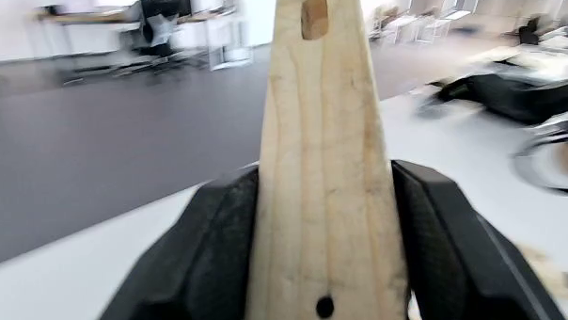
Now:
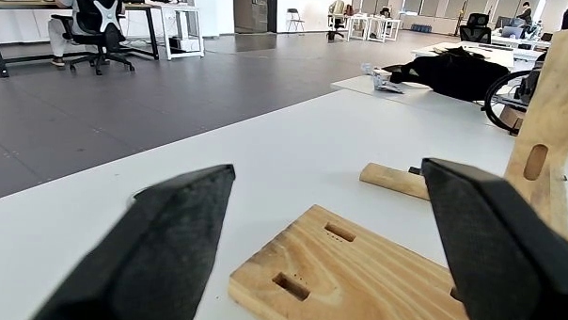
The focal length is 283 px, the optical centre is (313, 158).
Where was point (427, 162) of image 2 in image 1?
on the gripper
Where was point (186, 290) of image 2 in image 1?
on the gripper
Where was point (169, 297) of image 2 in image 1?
on the gripper
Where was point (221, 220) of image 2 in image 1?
on the gripper
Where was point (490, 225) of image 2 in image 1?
on the gripper
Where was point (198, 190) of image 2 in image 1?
on the gripper
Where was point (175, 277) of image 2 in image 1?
on the gripper
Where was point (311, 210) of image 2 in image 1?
hidden
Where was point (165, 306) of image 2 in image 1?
on the gripper
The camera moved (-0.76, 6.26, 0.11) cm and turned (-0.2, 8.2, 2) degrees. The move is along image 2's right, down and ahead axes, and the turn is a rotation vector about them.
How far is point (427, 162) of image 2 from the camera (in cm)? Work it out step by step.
Same point in image 1: it moves with the camera, so can't triangulate
Estimated depth ≈ 9.5 cm
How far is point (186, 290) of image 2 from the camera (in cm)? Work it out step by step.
Same point in image 1: it moves with the camera, so can't triangulate
Estimated depth ≈ 6.8 cm
